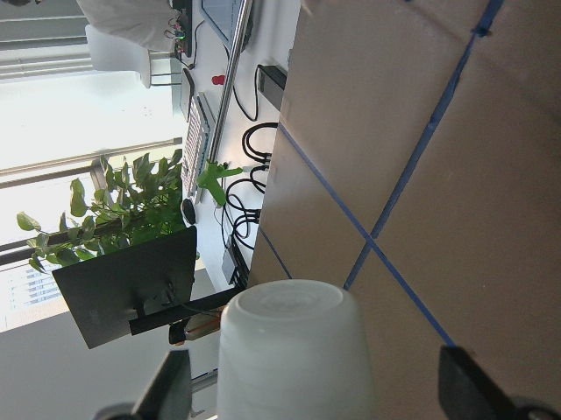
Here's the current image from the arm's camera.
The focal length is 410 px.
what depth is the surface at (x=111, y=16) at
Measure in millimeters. Looking through the camera, the surface at (x=111, y=16) is about 1314 mm away.
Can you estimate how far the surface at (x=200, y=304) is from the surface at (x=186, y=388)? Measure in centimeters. The estimated distance from the surface at (x=200, y=304) to the surface at (x=186, y=388) is 103.3 cm.
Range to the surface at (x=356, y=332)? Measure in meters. The depth of the surface at (x=356, y=332) is 0.158 m.
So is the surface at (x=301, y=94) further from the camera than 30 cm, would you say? yes
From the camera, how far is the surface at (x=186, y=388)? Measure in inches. The surface at (x=186, y=388) is at a depth of 5.4 in.
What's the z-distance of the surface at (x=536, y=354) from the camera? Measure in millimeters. From the lens, the surface at (x=536, y=354) is about 327 mm away.
